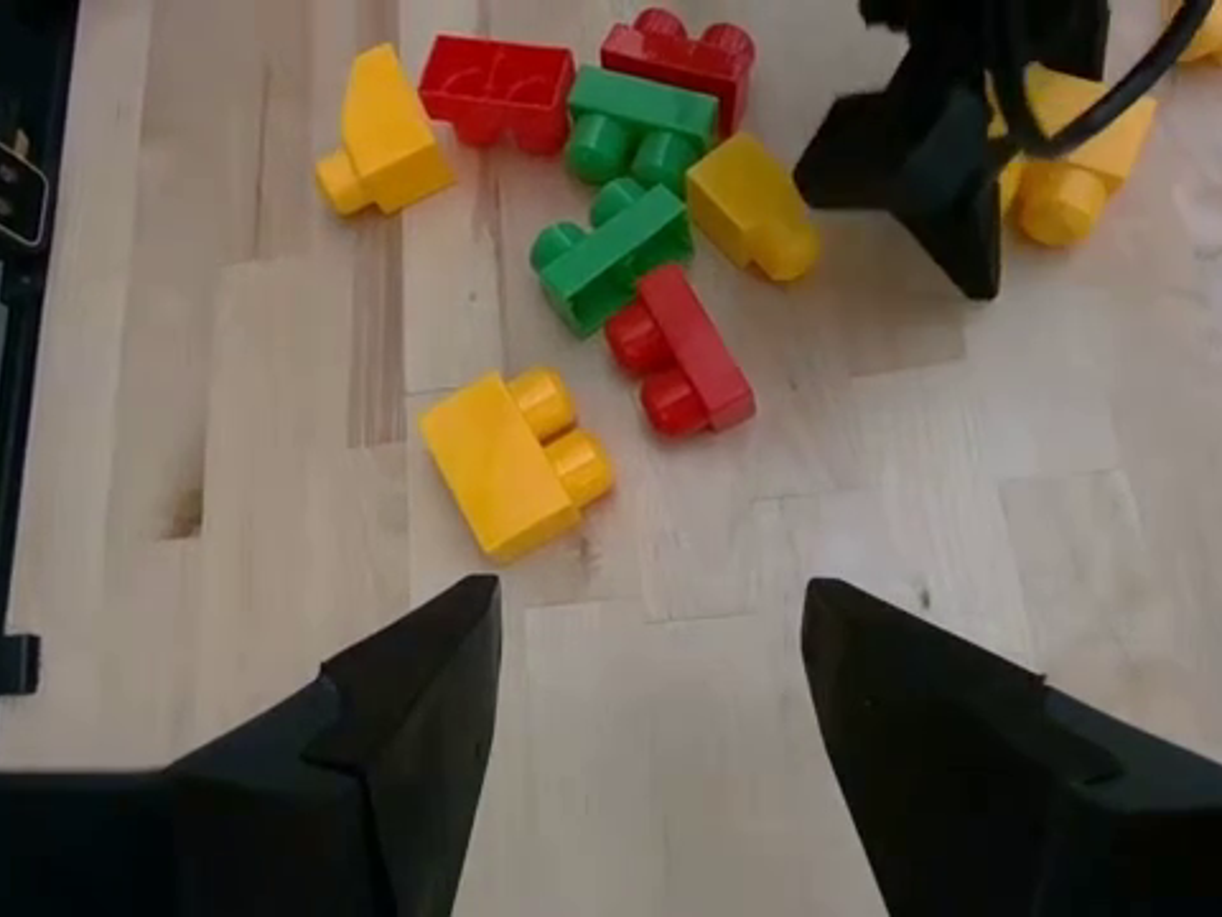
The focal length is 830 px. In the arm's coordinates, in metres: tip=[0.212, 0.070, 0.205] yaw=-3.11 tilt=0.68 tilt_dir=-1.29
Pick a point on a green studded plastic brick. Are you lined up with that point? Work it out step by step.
Green studded plastic brick: pixel (645, 123)
Going straight down, the gripper lands at: (725, 676)
Offset right in the picture ~ -0.021 m
Offset up in the picture ~ 0.224 m
Picture right, in the arm's axes = (cos(yaw), sin(yaw)) = (cos(-3.11), sin(-3.11)) = (-1.000, -0.032)
Picture up, in the arm's axes = (-sin(yaw), cos(yaw)) = (0.032, -1.000)
Move = offset right * picture right + offset up * picture up = -0.021 * (-1.000, -0.032) + 0.224 * (0.032, -1.000) = (0.028, -0.223) m
New position = tip + move = (0.212, 0.070) + (0.028, -0.223) = (0.240, -0.153) m
Length of the move = sqrt(0.028**2 + (-0.223)**2) = 0.225 m
Lined up (within 0.02 m)? 0.225 >= 0.02, so no
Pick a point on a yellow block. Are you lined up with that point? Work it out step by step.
Yellow block: pixel (747, 207)
Going straight down, the gripper lands at: (725, 676)
Offset right in the picture ~ 0.019 m
Offset up in the picture ~ 0.179 m
Picture right, in the arm's axes = (cos(yaw), sin(yaw)) = (cos(-3.11), sin(-3.11)) = (-1.000, -0.032)
Picture up, in the arm's axes = (-sin(yaw), cos(yaw)) = (0.032, -1.000)
Move = offset right * picture right + offset up * picture up = 0.019 * (-1.000, -0.032) + 0.179 * (0.032, -1.000) = (-0.013, -0.180) m
New position = tip + move = (0.212, 0.070) + (-0.013, -0.180) = (0.199, -0.110) m
Length of the move = sqrt((-0.013)**2 + (-0.180)**2) = 0.180 m
Lined up (within 0.02 m)? 0.180 >= 0.02, so no
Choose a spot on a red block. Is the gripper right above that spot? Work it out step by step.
Red block: pixel (663, 334)
Going straight down, the gripper lands at: (725, 676)
Offset right in the picture ~ -0.016 m
Offset up in the picture ~ 0.128 m
Picture right, in the arm's axes = (cos(yaw), sin(yaw)) = (cos(-3.11), sin(-3.11)) = (-1.000, -0.032)
Picture up, in the arm's axes = (-sin(yaw), cos(yaw)) = (0.032, -1.000)
Move = offset right * picture right + offset up * picture up = -0.016 * (-1.000, -0.032) + 0.128 * (0.032, -1.000) = (0.020, -0.127) m
New position = tip + move = (0.212, 0.070) + (0.020, -0.127) = (0.232, -0.057) m
Length of the move = sqrt(0.020**2 + (-0.127)**2) = 0.129 m
Lined up (within 0.02 m)? 0.129 >= 0.02, so no
